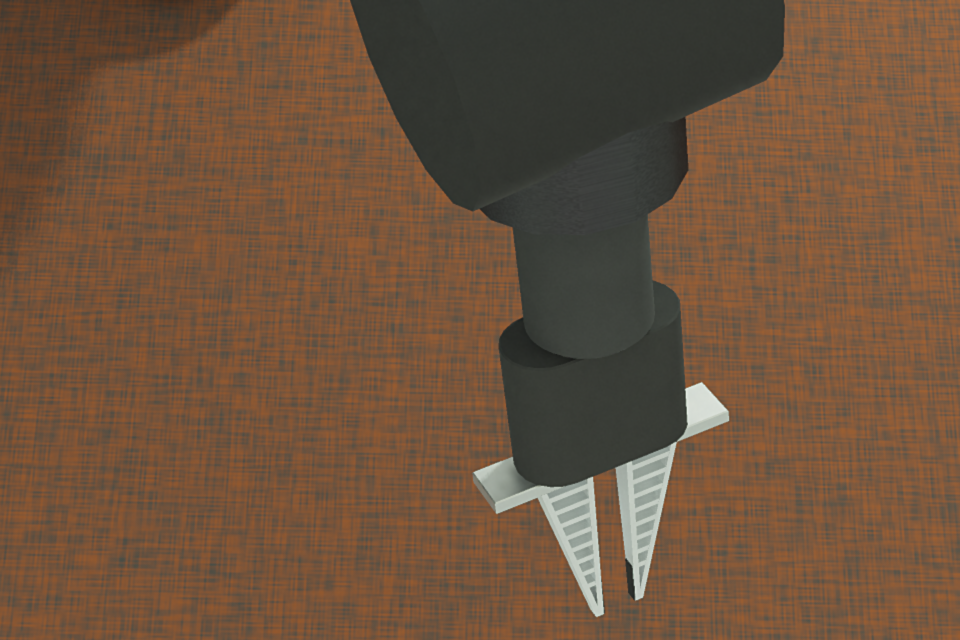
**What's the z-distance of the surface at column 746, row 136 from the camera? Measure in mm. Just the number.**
1139

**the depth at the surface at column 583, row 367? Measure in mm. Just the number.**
821

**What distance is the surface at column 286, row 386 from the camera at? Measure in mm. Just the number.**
1075

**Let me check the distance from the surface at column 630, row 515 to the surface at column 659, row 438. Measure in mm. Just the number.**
51

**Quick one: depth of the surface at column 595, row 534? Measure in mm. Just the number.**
893

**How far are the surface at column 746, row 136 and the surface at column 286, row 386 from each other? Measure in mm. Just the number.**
277

